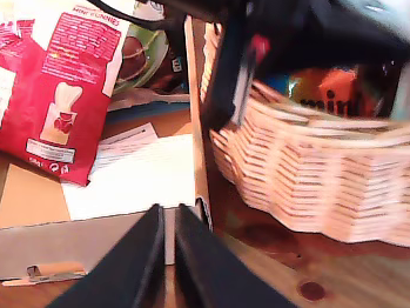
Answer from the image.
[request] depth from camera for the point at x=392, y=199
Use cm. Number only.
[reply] 28.5
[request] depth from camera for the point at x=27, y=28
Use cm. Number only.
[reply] 38.2
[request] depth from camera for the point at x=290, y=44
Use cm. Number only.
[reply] 24.1
